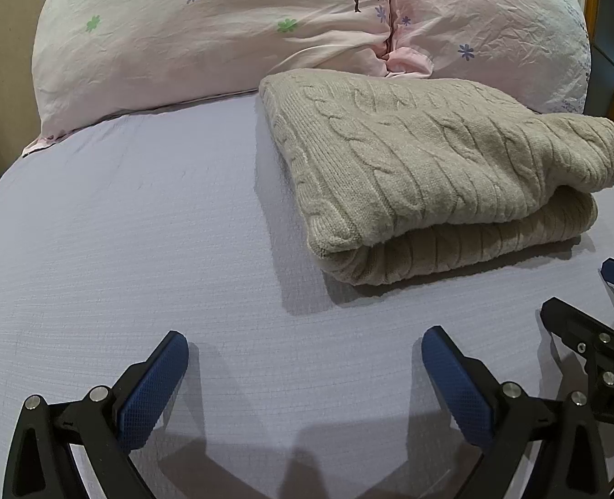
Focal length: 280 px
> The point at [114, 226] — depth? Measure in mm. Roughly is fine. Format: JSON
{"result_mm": 144}
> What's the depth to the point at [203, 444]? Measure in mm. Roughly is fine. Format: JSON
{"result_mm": 77}
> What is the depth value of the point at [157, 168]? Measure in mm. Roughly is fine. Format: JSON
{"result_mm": 179}
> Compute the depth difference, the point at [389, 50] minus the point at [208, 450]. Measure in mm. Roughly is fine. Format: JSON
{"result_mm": 218}
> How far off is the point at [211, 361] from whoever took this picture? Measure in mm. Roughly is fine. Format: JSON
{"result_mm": 98}
